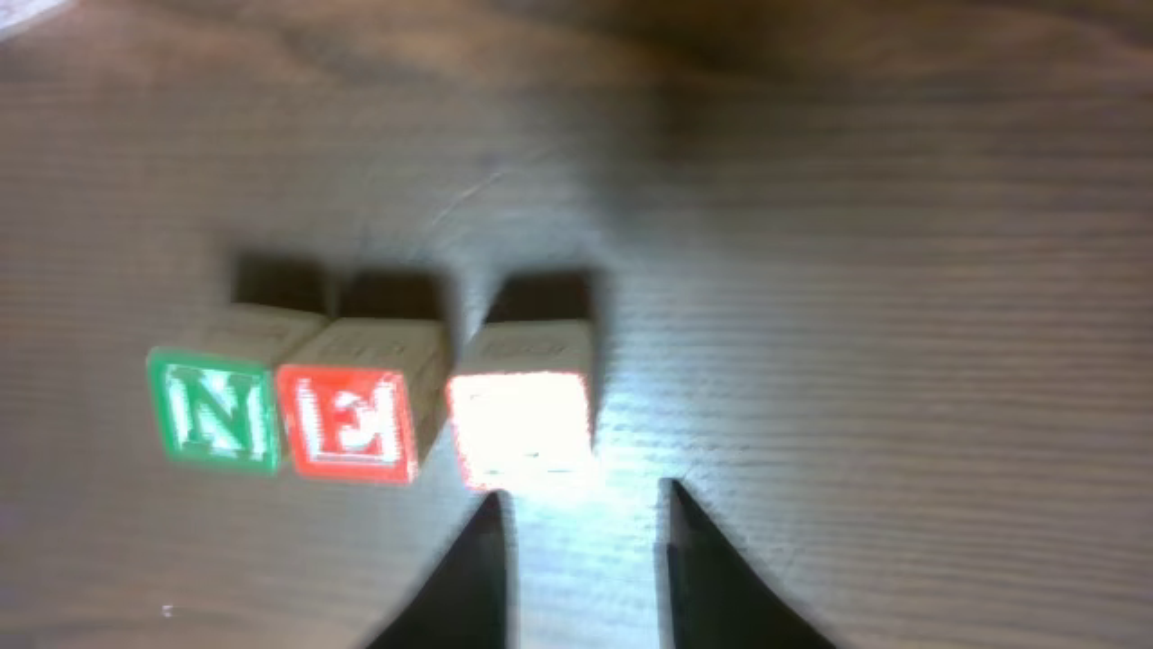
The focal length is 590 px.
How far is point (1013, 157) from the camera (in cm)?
12.8
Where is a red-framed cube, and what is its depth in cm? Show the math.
Position in the image: (517, 384)
Edges: (451, 407), (590, 405)
Span in the image = √((590 − 451)² + (407 − 405)²) = 139 px
Real span ≈ 3.1 cm
Distance from the camera = focal length × real span ÷ span in the image = 590 × 3.1 ÷ 139 = 13.2 cm
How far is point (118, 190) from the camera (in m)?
0.152
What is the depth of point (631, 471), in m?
0.167
